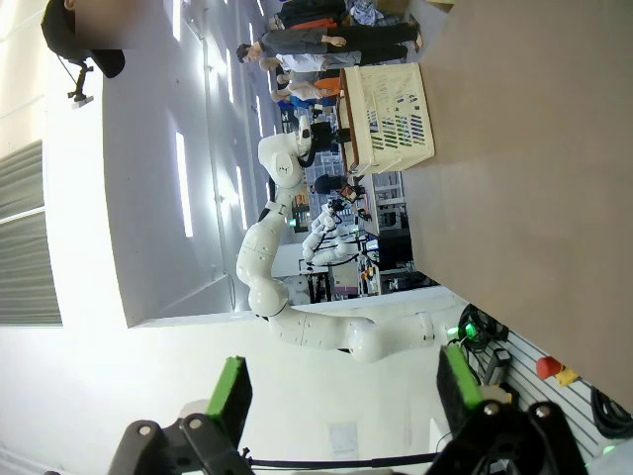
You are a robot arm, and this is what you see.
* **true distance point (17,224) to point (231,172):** 3.0 m
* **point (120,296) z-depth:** 2.3 m
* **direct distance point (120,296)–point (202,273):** 1.4 m
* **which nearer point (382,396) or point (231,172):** point (382,396)
